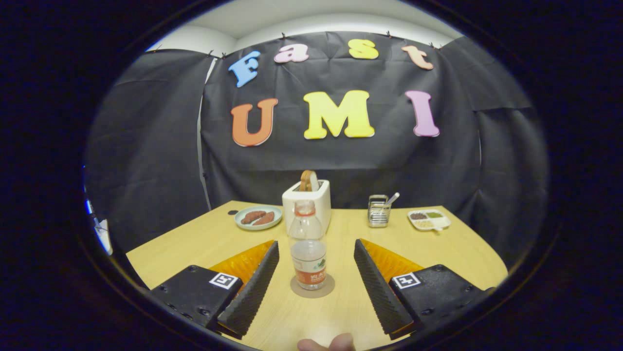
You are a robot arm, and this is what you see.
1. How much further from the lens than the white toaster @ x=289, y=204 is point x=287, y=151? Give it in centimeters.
34.9
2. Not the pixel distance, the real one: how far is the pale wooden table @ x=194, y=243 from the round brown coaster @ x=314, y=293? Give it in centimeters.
43.7
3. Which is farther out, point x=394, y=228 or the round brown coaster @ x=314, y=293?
point x=394, y=228
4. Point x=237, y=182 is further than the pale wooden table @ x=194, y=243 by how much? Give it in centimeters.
49.9
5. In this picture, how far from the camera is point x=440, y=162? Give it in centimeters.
63.2
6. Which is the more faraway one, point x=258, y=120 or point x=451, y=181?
point x=258, y=120
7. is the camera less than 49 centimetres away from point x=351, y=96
No
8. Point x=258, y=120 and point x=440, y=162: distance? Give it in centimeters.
103.0
